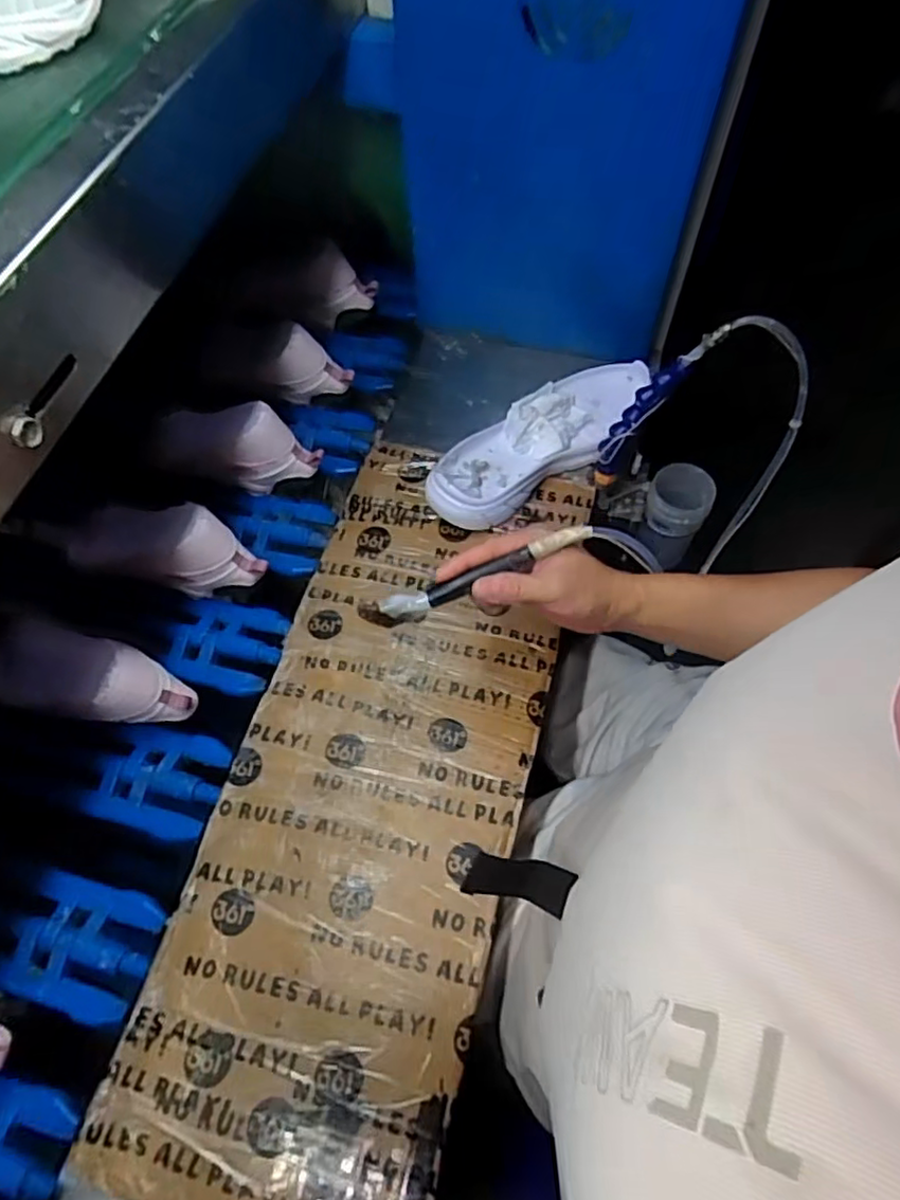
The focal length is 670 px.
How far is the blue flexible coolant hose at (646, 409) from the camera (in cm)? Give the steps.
Opposite edges: (683, 357), (595, 481)
Real size parallel to the image plane: about 15.0 cm
Apparent size = sqrt((683 - 595)^2 + (481 - 357)^2) = 152 px
Distance = focal length * real size / apparent size = 670 * 15.0 / 152 = 66.1 cm
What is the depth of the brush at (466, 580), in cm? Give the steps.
Opposite edges: (372, 619), (592, 535)
Real size parallel to the image plane: about 17.6 cm
Apparent size = sqrt((592 - 372)^2 + (619 - 535)^2) = 235 px
Distance = focal length * real size / apparent size = 670 * 17.6 / 235 = 50.2 cm
